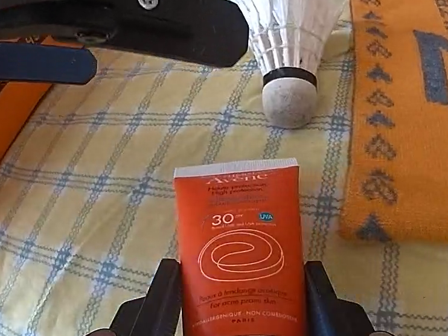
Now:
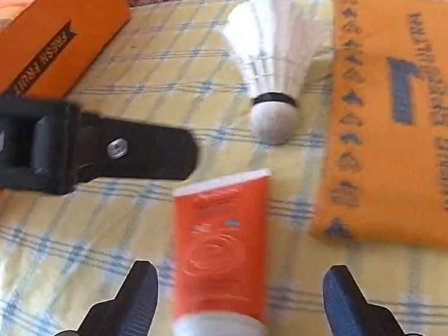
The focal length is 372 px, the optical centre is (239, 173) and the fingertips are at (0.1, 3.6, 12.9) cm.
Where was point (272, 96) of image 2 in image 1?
[287, 71]
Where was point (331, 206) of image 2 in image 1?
[364, 201]
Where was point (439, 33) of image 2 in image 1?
out of view
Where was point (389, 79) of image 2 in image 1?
[417, 53]
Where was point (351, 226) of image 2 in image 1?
[389, 225]
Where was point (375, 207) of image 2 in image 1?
[415, 202]
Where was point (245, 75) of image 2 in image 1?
[255, 49]
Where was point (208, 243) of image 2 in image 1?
[232, 239]
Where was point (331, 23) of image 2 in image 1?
out of view
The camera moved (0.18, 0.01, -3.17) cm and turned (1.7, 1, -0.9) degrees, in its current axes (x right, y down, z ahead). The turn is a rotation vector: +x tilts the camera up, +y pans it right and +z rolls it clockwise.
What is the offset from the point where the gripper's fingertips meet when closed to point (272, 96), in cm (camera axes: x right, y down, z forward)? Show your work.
In image 1: (287, 71)
Lens distortion: too large to triangulate
Estimated depth: about 20.2 cm
Right of the camera = (x - centre x) * depth / focal length = (272 - 239) * 20.2 / 372 = 1.8 cm
Down from the camera = (y - centre y) * depth / focal length = (96 - 173) * 20.2 / 372 = -4.2 cm
From the fingertips = (right, down, depth) - fingertips = (1.8, -4.2, 20.2) - (0.1, 3.6, 12.9) = (1.7, -7.8, 7.3) cm
Is that point where the fingertips would close? no
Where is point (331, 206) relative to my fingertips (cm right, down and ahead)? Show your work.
In image 1: (364, 201)
Lens distortion: small
Corrected for the turn = (364, 201) rotated by (-1.7, -1, 0.9) degrees = (357, 214)
Shift in x = 357 - 331 = 26 px
Pixels from centre = 357 - 239 = 118 px
Depth = (focal length * move right - pixels from centre * move ahead) / shift = (372 * 0.18 - 118 * (-3.17)) / 26 = (66.96 - (-374.06)) / 26 = 441.02 / 26 = 17.0 cm
Right of the camera = (x - centre x) * depth / focal length = (331 - 239) * 17.0 / 372 = 4.2 cm
Down from the camera = (y - centre y) * depth / focal length = (206 - 173) * 17.0 / 372 = 1.5 cm
From the fingertips = (right, down, depth) - fingertips = (4.2, 1.5, 17.0) - (0.1, 3.6, 12.9) = (4.1, -2.1, 4.1) cm
Is that point where the fingertips would close? no
